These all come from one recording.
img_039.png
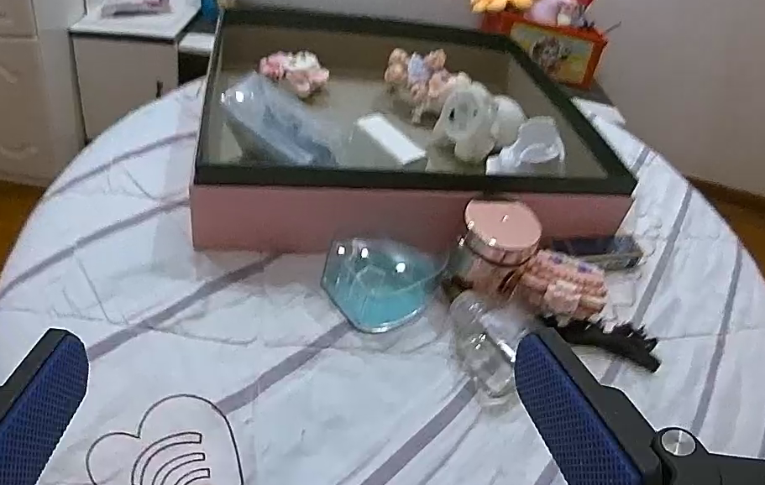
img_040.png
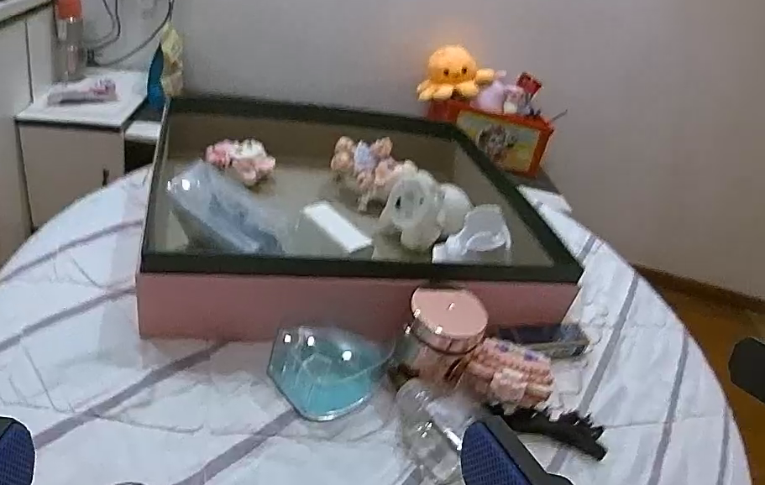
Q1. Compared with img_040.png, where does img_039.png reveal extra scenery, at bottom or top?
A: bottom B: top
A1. A

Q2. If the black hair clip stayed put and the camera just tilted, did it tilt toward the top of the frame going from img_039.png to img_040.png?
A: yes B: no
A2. A

